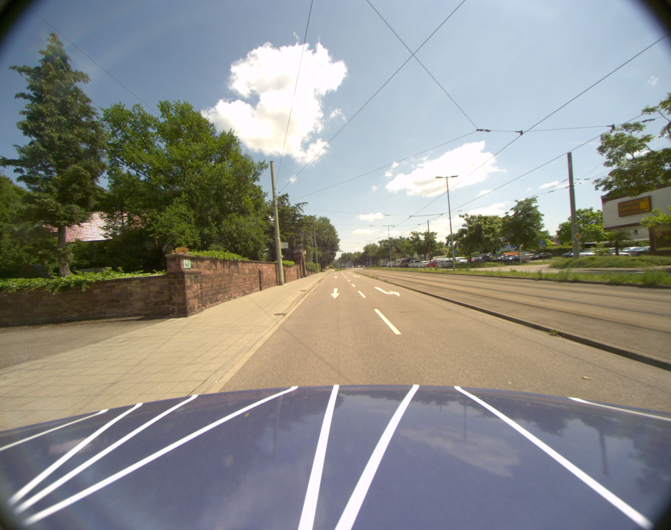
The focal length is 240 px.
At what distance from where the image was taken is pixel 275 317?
7.86 meters

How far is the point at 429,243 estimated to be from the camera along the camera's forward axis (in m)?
55.5

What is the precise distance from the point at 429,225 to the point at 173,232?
51.4 metres

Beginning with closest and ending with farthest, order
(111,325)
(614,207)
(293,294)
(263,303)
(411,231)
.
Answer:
1. (111,325)
2. (263,303)
3. (293,294)
4. (614,207)
5. (411,231)

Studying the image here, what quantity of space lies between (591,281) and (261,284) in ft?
55.8

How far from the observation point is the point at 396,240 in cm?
7867

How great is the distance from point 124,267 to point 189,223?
7.78 meters

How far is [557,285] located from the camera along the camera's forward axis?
11.1 meters

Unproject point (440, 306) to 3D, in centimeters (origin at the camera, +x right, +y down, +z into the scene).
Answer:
(377, 141, 853)

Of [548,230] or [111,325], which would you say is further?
[548,230]

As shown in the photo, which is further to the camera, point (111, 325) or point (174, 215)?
point (174, 215)

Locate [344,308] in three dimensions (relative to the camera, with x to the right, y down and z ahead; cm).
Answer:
(28, 154, 888)

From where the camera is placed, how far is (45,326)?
8031 millimetres

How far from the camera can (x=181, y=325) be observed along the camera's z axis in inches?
284

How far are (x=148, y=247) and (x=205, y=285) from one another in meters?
29.0

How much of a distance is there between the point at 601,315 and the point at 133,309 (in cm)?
1366

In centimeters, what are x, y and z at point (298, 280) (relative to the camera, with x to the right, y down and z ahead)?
(-469, 152, 2845)

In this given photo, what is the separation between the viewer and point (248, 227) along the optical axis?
26078 millimetres

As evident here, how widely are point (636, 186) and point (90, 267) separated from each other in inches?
1963

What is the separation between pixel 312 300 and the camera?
11.7 meters

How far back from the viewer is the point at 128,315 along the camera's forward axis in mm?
8074

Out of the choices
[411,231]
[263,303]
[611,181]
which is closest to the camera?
[263,303]

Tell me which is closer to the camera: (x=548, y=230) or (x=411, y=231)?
(x=548, y=230)
